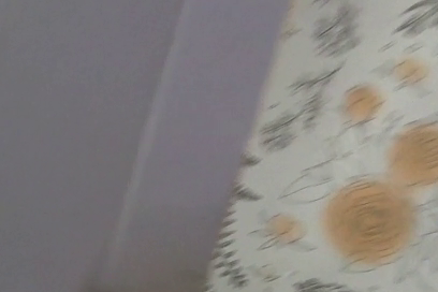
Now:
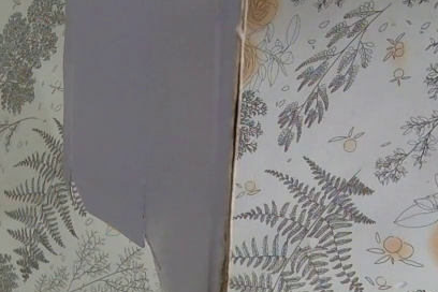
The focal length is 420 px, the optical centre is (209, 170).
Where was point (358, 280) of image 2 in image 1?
[240, 271]
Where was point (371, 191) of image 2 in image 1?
[257, 161]
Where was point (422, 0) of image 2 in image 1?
out of view
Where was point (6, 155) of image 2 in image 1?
out of view
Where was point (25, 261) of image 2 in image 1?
out of view
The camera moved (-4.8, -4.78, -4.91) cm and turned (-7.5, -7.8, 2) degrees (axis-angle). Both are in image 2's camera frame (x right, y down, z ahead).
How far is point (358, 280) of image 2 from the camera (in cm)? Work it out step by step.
In image 1: (240, 271)
Lens distortion: small
With the camera's turn undone = (240, 271) rotated by (7.5, 7.8, -2) degrees = (300, 214)
Shift in y = 214 − 280 = -66 px
Pixels from centre = 214 − 170 = 44 px
Depth = (focal length × move down − pixels from centre × move ahead) ÷ shift = (420 × (-4.78) − 44 × (-4.91)) ÷ (-66) = (-2007.6 − (-216.04)) ÷ (-66) = -1791.56 ÷ (-66) = 27.1 cm
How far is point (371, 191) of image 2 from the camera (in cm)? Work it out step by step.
In image 1: (257, 161)
Lens distortion: small
With the camera's turn undone = (257, 161) rotated by (7.5, 7.8, -2) degrees = (316, 102)
Shift in y = 102 − 191 = -89 px
Pixels from centre = 102 − 170 = -68 px
Depth = (focal length × move down − pixels from centre × move ahead) ÷ shift = (420 × (-4.78) − (-68) × (-4.91)) ÷ (-89) = (-2007.6 − 333.88) ÷ (-89) = -2341.48 ÷ (-89) = 26.3 cm
